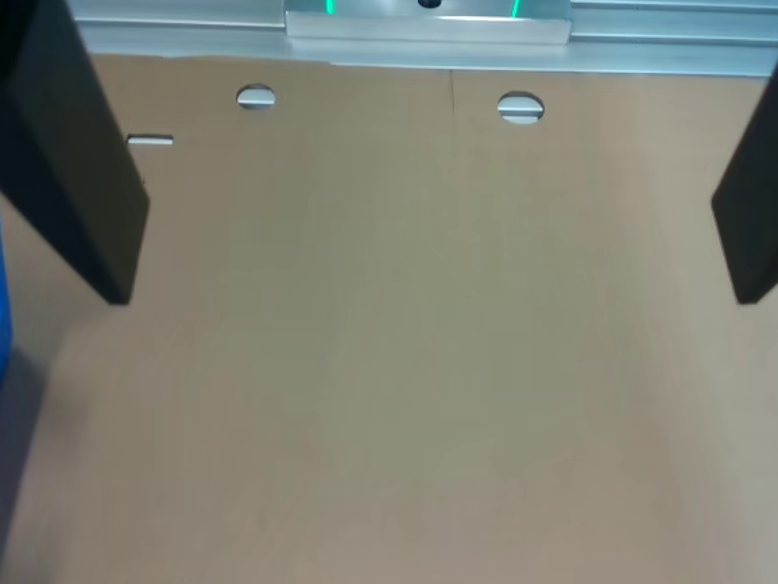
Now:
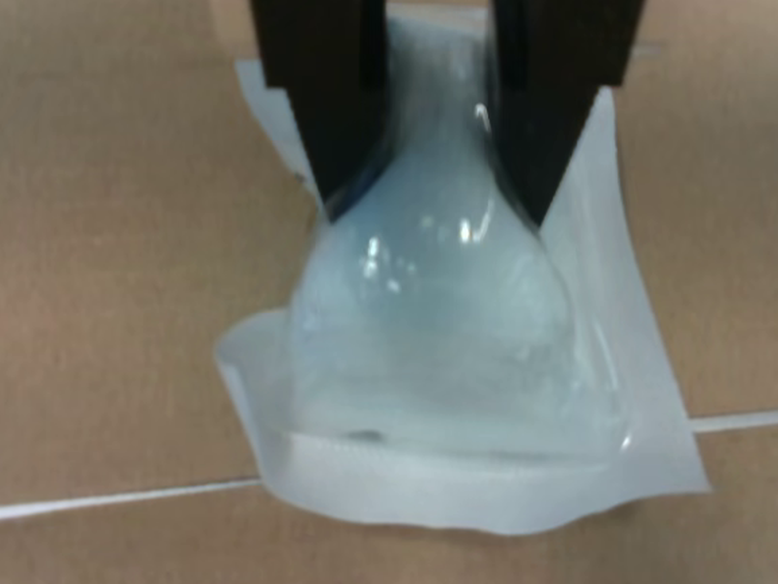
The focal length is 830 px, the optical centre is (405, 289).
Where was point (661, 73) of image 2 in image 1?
out of view
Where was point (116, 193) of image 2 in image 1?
out of view
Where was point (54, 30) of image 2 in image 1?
out of view
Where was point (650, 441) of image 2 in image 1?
out of view
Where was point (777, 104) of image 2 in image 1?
out of view
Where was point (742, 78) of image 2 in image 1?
out of view
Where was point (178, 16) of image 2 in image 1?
out of view
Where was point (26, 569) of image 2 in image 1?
out of view
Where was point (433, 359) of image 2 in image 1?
out of view
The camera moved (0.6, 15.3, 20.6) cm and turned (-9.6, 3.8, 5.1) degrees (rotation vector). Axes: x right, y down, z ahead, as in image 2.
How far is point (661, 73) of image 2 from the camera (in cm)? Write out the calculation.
In image 1: out of view, so can't triangulate
Depth ≈ 14.9 cm
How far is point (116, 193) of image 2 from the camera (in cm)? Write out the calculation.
In image 1: out of view, so can't triangulate
Depth ≈ 13.0 cm
